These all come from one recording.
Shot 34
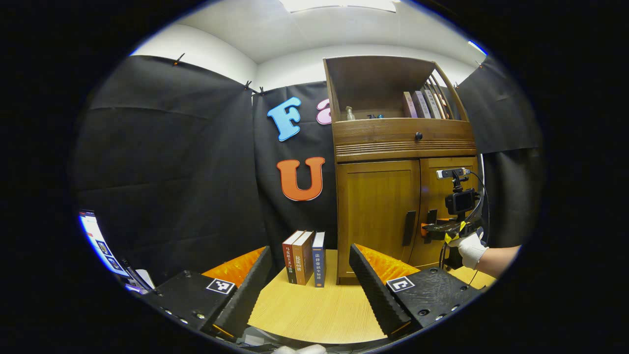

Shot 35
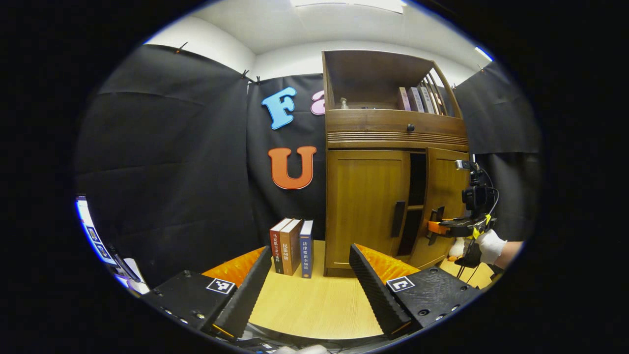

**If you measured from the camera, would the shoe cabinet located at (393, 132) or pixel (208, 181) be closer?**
The shoe cabinet located at (393, 132).

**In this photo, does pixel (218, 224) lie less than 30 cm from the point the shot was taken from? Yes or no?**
No.

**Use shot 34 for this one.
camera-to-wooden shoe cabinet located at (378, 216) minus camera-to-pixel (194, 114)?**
Around -8.6 cm.

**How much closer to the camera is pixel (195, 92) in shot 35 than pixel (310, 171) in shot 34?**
44.4 cm.

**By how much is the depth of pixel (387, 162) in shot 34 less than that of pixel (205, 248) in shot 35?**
15.6 cm.

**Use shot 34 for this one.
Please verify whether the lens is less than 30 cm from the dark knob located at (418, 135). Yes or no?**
No.

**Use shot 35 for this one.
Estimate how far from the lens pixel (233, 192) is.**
Around 78.7 cm.

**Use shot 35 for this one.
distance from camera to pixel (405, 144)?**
Around 41.3 cm.

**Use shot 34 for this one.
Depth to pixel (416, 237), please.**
Around 41.7 cm.

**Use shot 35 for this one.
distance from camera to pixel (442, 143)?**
Around 37.7 cm.

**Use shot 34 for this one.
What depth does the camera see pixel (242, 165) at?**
Around 80.9 cm.

